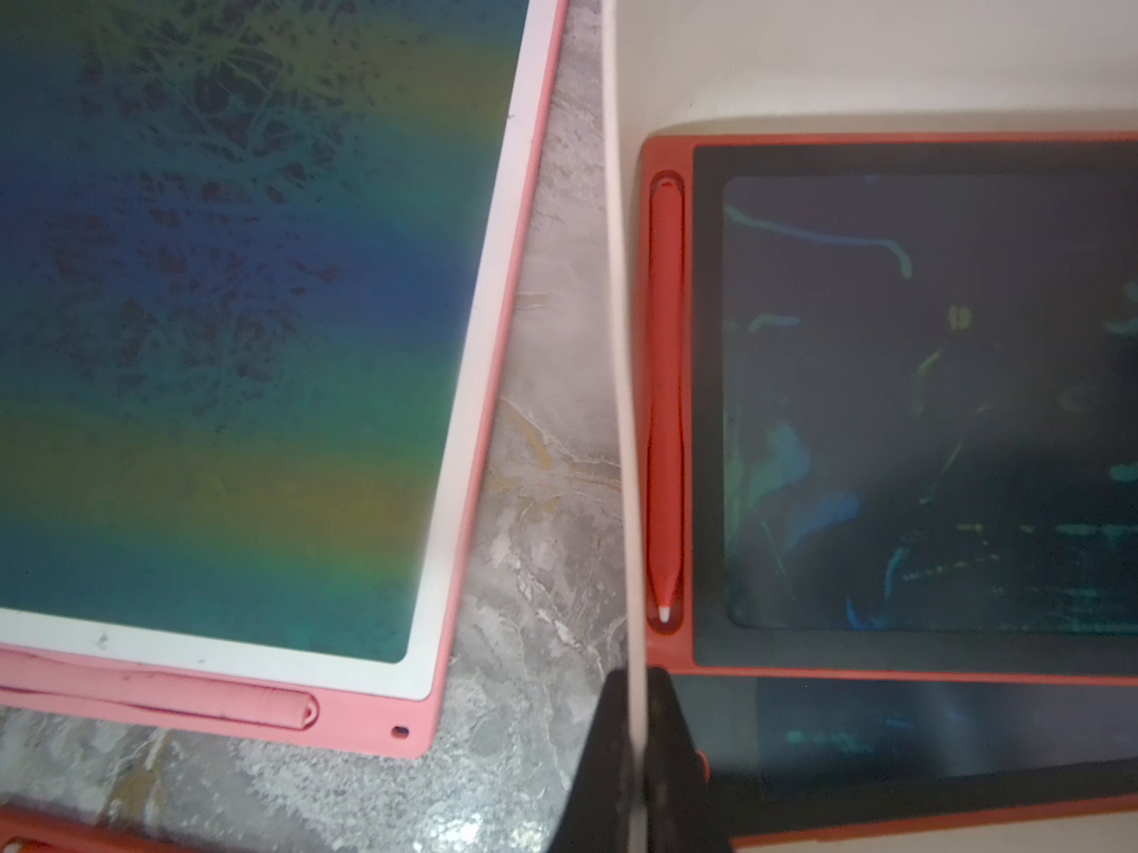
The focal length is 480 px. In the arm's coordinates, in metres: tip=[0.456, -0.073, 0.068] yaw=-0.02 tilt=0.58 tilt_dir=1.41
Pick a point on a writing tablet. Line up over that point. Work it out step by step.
Writing tablet: pixel (997, 362)
Going straight down, the gripper lands at: (623, 610)
Gap right in the picture ≈ 0.108 m
Gap up in the picture ≈ 0.070 m
Picture right, in the arm's axes = (cos(yaw), sin(yaw)) = (cos(-0.02), sin(-0.02)) = (1.000, -0.020)
Picture up, in the arm's axes = (-sin(yaw), cos(yaw)) = (0.020, 1.000)
Move = gap right · picture right + gap up · picture up = 0.108 · (1.000, -0.020) + 0.070 · (0.020, 1.000) = (0.109, 0.068) m
Goal = tip + move = (0.456, -0.073) + (0.109, 0.068) = (0.565, -0.005) m
Length of the move = √(0.109² + 0.068²) = 0.128 m
Lined up before moving (within 0.02 m)? 0.128 ≥ 0.02, so no
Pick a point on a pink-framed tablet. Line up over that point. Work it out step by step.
Pink-framed tablet: pixel (248, 193)
Going straight down, the gripper lands at: (623, 610)
Gap right in the picture ≈ -0.115 m
Gap up in the picture ≈ 0.121 m
Picture right, in the arm's axes = (cos(yaw), sin(yaw)) = (cos(-0.02), sin(-0.02)) = (1.000, -0.020)
Picture up, in the arm's axes = (-sin(yaw), cos(yaw)) = (0.020, 1.000)
Move = gap right · picture right + gap up · picture up = -0.115 · (1.000, -0.020) + 0.121 · (0.020, 1.000) = (-0.113, 0.123) m
Goal = tip + move = (0.456, -0.073) + (-0.113, 0.123) = (0.343, 0.050) m
Length of the move = √((-0.113)² + 0.123²) = 0.167 m
Lined up before moving (within 0.02 m)? 0.167 ≥ 0.02, so no
